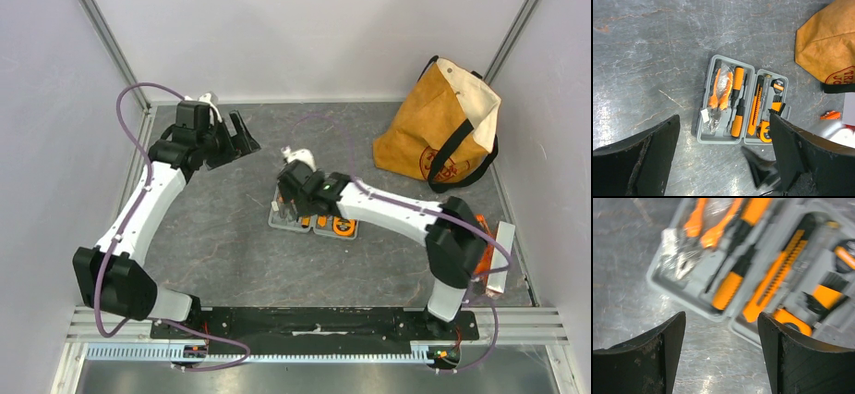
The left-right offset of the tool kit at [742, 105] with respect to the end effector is 1.7 inches to the right.
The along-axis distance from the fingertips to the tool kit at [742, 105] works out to 6.5 inches.
